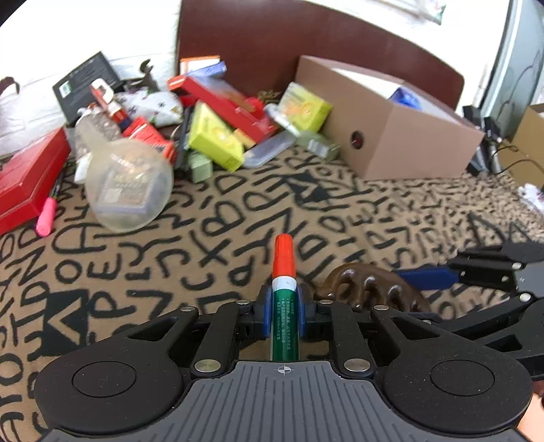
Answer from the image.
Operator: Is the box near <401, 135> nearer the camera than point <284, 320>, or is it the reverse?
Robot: point <284, 320>
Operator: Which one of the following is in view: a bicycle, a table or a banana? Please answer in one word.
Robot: Table
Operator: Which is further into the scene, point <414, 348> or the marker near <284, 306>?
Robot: the marker near <284, 306>
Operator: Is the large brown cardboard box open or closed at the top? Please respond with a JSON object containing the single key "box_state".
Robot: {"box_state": "open"}
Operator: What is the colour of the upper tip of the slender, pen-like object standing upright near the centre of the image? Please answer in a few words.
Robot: Orange-red
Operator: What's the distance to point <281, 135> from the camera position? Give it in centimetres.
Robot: 35.6 centimeters
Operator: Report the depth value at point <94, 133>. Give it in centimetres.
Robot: 13.7 centimeters
